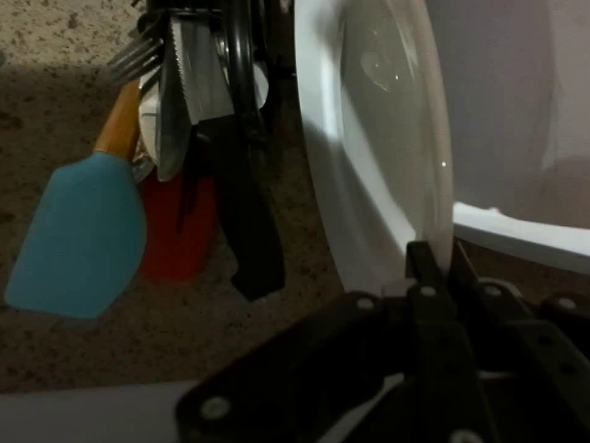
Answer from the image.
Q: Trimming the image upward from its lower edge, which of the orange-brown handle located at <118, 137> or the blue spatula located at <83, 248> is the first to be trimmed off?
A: The blue spatula.
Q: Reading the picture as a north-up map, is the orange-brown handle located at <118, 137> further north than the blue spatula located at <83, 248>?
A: Yes.
